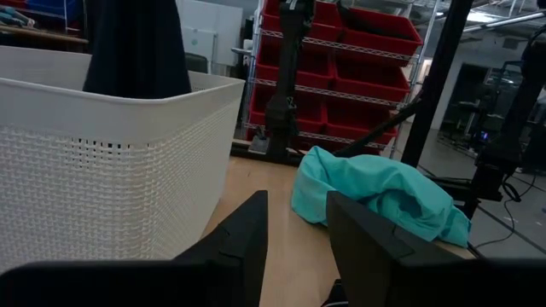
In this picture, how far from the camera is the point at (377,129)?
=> 76.5 cm.
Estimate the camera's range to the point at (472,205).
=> 78.4 cm.
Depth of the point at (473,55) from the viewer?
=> 502.0 cm.
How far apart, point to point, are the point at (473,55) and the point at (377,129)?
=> 570.1 cm.
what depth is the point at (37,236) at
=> 17.5 cm.
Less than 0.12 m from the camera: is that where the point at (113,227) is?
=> No.
